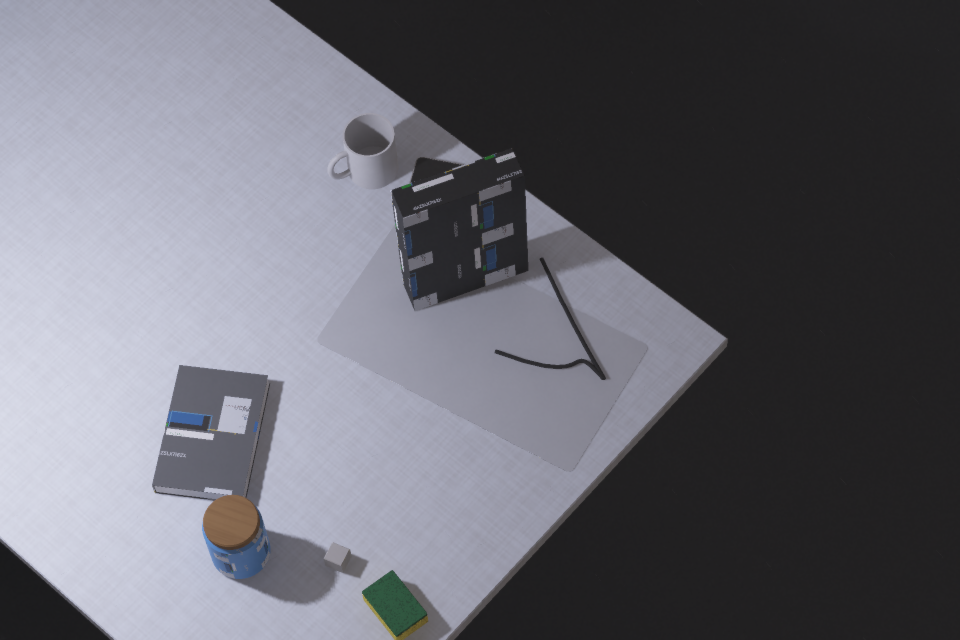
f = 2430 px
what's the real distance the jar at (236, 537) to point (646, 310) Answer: ~74 centimeters
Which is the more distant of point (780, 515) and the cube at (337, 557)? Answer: Point (780, 515)
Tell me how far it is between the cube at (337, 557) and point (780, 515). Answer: ~121 centimeters
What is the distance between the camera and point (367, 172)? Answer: ~380 centimeters
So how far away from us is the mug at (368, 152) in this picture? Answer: ~387 centimeters
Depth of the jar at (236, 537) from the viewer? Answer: ~345 centimeters
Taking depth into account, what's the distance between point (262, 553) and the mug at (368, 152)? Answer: ~72 centimeters
